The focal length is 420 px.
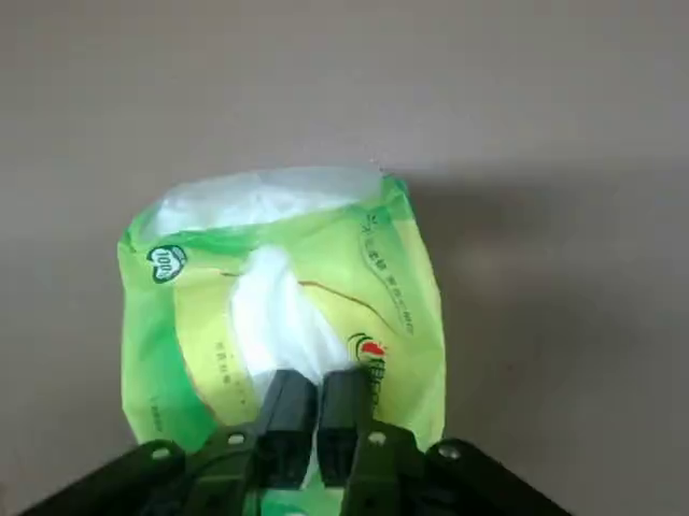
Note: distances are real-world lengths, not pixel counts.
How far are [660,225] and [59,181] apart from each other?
26.6cm

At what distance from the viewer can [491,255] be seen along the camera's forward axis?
176 mm

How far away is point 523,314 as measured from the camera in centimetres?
17.8

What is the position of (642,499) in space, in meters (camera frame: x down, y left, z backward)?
(0.106, -0.131, -0.184)

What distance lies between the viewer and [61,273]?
8.14 inches

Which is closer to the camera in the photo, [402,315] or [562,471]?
[402,315]

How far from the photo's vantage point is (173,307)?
14.7 cm

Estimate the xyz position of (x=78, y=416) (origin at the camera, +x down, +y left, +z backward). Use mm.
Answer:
(82, 144, -220)

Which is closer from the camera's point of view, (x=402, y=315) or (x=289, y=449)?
(x=289, y=449)

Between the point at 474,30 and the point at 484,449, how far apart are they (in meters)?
0.181

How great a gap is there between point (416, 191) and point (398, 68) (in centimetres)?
5.0

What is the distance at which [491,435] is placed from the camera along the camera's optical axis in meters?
0.189

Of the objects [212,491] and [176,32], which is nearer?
[212,491]

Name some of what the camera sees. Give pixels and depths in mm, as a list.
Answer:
- tissue [270, 312]: 144 mm

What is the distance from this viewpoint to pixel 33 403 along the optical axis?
223 mm

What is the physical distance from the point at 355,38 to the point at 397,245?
9.1 centimetres

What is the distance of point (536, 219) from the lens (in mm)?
171

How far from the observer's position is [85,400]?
0.713 feet
